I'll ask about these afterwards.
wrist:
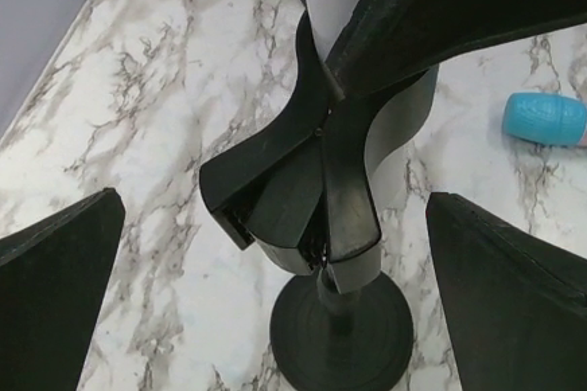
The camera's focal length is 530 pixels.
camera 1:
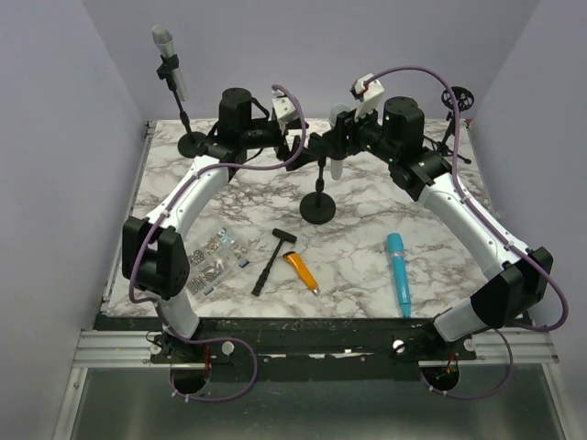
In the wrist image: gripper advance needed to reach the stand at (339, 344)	5 cm
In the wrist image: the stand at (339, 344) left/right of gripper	right
